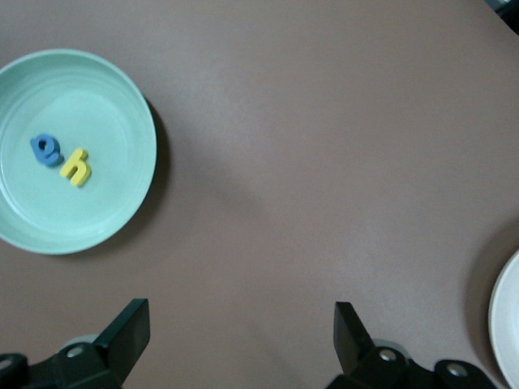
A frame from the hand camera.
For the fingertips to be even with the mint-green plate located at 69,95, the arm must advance 17.7 cm.
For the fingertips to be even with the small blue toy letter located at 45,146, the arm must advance 17.3 cm.
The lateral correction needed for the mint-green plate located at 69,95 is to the left.
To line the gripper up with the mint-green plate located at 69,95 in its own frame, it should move 19.2 cm to the left and 15.5 cm up.
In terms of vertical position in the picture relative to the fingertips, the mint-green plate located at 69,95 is further up.
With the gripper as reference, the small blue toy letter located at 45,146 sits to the left.
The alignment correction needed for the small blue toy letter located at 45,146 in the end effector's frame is 21.7 cm to the left and 10.2 cm up.
